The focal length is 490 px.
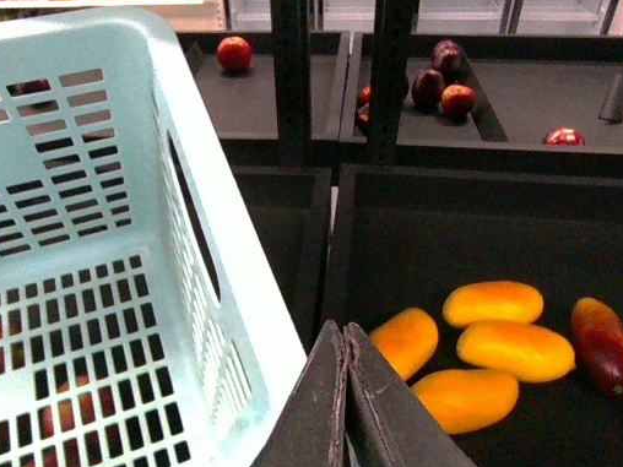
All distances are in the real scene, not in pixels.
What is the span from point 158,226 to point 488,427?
0.393 m

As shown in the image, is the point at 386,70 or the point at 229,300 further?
the point at 386,70

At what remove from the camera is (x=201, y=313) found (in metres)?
0.301

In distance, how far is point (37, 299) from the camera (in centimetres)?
38.0

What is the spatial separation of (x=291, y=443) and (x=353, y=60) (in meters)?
1.261

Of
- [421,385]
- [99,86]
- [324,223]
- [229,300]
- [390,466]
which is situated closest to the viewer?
[390,466]

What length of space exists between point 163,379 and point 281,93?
0.533 meters

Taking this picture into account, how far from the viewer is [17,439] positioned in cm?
32.4

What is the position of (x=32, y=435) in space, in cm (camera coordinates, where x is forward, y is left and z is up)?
(32.6, 19.0, -13.8)

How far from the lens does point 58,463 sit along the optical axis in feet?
1.038

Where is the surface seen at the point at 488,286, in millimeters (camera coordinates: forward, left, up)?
(613, -221, -66)

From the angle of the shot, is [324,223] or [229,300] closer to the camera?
[229,300]

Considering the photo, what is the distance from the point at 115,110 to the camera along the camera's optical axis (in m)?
0.319

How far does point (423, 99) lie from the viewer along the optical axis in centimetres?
113.9

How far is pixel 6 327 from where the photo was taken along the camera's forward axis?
366 mm

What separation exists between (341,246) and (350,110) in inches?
17.11

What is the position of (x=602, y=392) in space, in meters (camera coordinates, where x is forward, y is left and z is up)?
(0.544, -0.323, -0.177)

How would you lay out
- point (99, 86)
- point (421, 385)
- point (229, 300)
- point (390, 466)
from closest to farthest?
point (390, 466) < point (229, 300) < point (99, 86) < point (421, 385)

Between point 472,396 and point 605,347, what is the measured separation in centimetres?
17.4

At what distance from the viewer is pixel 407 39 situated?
0.708 meters

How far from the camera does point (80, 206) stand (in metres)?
0.371

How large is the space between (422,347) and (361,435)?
48.8cm
